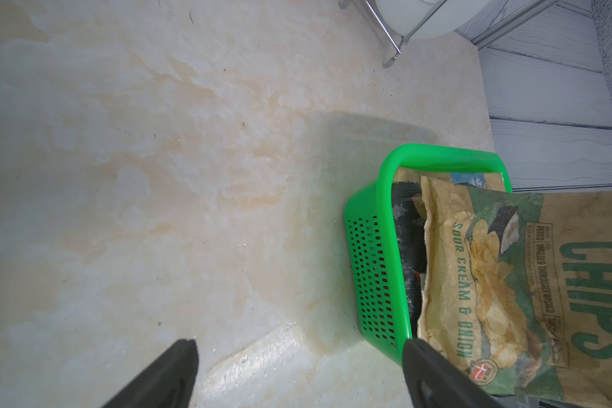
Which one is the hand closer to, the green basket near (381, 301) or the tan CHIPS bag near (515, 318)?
green basket
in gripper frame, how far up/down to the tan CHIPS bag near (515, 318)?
down 9.5 cm
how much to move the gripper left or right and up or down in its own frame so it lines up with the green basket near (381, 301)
right 9.6 cm and down 10.1 cm
